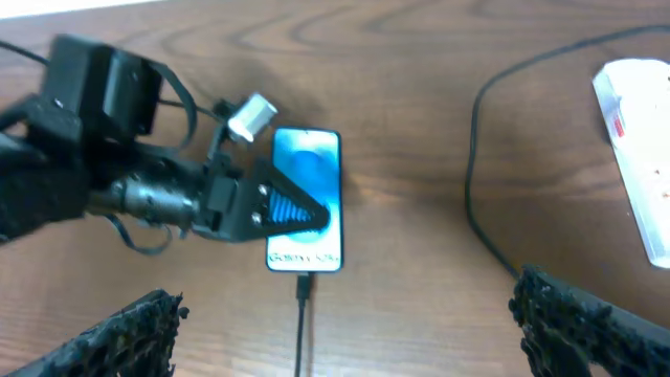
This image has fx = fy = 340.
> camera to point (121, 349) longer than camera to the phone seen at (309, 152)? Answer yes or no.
No
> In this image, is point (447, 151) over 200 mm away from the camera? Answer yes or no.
Yes
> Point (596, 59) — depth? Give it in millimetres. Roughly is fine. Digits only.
385
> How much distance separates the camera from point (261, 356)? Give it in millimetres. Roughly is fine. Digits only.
326
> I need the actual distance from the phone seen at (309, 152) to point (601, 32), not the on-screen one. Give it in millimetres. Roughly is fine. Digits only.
372
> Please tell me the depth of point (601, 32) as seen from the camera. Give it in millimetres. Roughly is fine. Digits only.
397
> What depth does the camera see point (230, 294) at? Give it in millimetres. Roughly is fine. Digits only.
353
